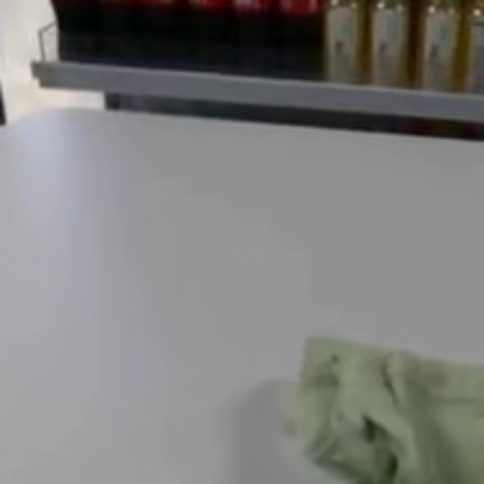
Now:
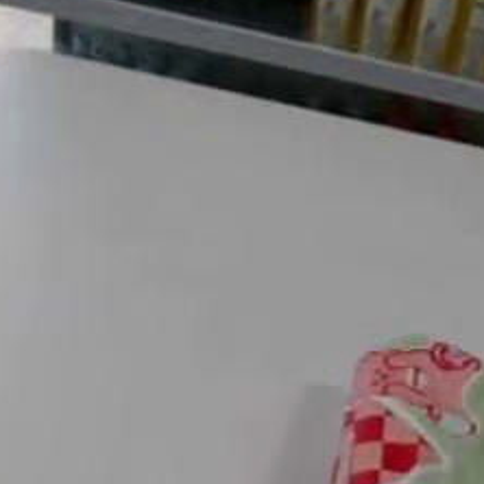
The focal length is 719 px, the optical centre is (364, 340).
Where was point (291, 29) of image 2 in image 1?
[307, 73]
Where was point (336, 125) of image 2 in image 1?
[324, 138]
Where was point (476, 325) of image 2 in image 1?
[426, 278]
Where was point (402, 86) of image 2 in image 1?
[417, 110]
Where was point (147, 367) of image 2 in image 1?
[129, 326]
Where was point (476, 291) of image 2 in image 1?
[432, 253]
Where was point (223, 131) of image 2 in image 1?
[219, 153]
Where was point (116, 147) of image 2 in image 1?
[124, 174]
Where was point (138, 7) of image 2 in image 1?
[169, 73]
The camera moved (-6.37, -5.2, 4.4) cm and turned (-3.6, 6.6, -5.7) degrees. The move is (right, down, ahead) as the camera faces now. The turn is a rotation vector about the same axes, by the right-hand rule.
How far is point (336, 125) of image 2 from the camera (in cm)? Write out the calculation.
Match in image 1: (324, 138)
Lens distortion: small
Without the rotation = (324, 138) rotated by (3.6, -6.6, 5.7) degrees = (262, 78)
Disparity in x = 262 - 336 = -74 px
Pixels from centre = 262 - 364 = -102 px
Depth = (focal length * move right - pixels from centre * move ahead) / disparity = (719 * (-6.37) - (-102) * 4.4) / (-74) = (-4580.03 - (-448.8)) / (-74) = -4131.23 / (-74) = 55.8 cm
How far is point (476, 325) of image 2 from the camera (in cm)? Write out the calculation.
Match in image 1: (426, 278)
Lens distortion: small
Without the rotation = (426, 278) rotated by (3.6, -6.6, 5.7) degrees = (351, 235)
Disparity in x = 351 - 476 = -125 px
Pixels from centre = 351 - 364 = -13 px
Depth = (focal length * move right - pixels from centre * move ahead) / disparity = (719 * (-6.37) - (-13) * 4.4) / (-125) = (-4580.03 - (-57.2)) / (-125) = -4522.83 / (-125) = 36.2 cm
